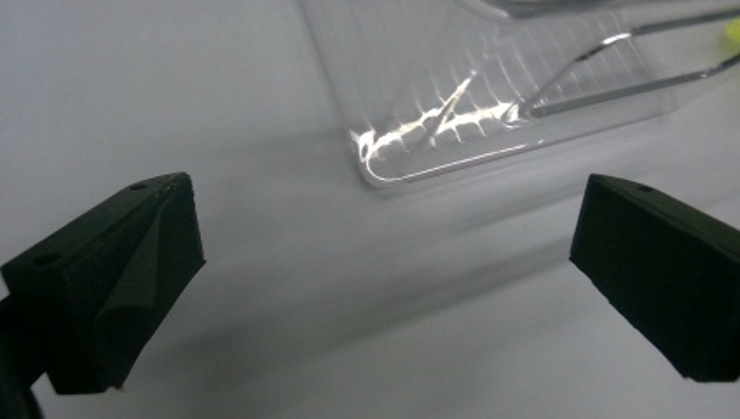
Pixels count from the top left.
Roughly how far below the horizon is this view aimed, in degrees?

68

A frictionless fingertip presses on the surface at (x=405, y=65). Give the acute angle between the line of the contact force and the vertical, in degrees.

0

